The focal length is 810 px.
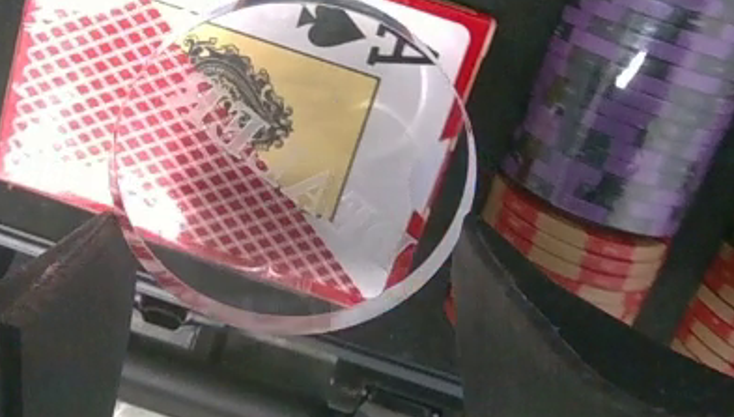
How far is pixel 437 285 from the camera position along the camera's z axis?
0.603ft

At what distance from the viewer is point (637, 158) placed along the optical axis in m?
0.156

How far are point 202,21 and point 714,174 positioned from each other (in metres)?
0.111

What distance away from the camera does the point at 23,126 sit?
0.542 ft

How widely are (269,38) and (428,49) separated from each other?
0.031 m

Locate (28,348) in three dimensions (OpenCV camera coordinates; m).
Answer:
(-0.037, 0.015, 0.089)

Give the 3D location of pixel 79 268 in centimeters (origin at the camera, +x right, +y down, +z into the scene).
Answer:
(-4.0, 0.8, 11.1)

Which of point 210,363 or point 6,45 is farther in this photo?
point 210,363

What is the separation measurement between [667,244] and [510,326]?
3.41 inches

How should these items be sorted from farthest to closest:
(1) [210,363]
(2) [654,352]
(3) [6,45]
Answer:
(1) [210,363], (3) [6,45], (2) [654,352]

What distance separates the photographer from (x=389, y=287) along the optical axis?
174 mm

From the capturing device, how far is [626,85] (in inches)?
6.01

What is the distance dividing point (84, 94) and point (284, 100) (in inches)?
1.63

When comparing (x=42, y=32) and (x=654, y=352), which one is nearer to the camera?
(x=654, y=352)

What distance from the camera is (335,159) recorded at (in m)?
0.165

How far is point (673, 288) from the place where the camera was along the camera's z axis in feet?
0.605

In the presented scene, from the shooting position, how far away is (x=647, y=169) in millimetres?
157

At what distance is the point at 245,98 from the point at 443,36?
4.1 cm

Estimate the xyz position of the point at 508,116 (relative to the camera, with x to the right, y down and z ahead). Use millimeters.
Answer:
(30, -19, 171)

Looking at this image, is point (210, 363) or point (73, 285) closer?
point (73, 285)

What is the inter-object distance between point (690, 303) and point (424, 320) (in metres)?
0.059

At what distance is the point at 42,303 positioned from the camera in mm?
97

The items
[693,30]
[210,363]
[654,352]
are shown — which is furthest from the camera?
[210,363]
